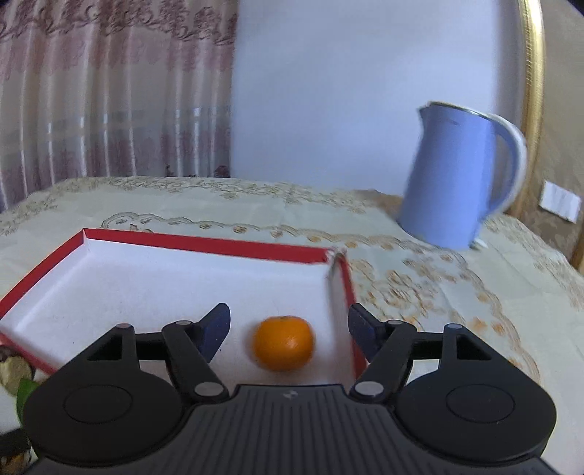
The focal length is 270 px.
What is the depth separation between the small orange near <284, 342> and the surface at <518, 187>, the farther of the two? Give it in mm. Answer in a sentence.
The depth gap between the small orange near <284, 342> and the farther surface at <518, 187> is 134 millimetres.
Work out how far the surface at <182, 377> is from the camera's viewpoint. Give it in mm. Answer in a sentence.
The range from the camera to the surface at <182, 377> is 60 millimetres.
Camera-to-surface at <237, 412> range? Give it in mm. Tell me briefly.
The depth of the surface at <237, 412> is 48 millimetres.
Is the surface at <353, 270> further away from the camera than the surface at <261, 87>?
no
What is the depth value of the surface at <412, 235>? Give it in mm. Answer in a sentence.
The distance from the camera to the surface at <412, 235> is 416 millimetres.
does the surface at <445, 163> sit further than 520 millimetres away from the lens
no
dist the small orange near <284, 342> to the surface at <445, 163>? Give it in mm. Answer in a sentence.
The straight-line distance between the small orange near <284, 342> and the surface at <445, 163> is 356 millimetres.
